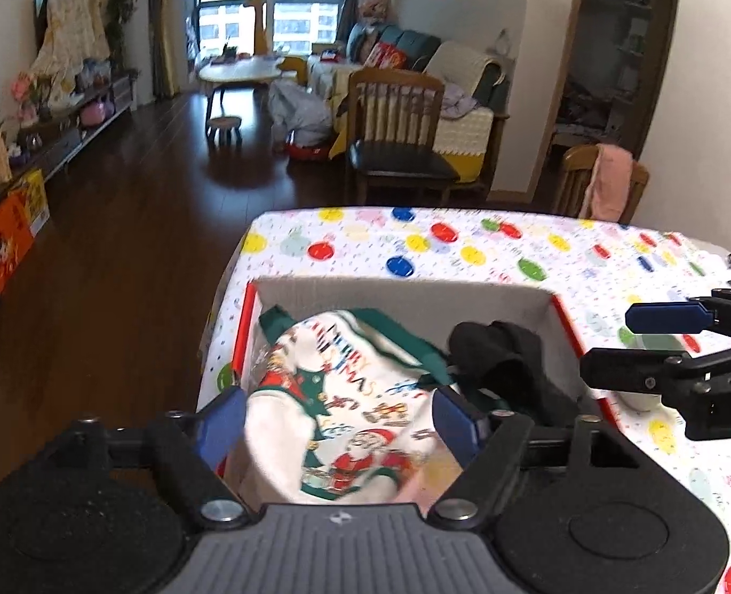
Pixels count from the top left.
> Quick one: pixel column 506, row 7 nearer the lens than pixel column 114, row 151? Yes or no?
yes
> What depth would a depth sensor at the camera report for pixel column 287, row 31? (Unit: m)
Approximately 3.91 metres.
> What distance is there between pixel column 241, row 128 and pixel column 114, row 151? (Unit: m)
Close to 1.05 metres.
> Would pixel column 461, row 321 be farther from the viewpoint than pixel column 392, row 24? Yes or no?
no
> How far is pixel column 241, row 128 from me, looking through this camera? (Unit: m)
The depth is 2.92 metres.
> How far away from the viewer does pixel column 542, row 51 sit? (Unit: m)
1.71 metres from the camera.
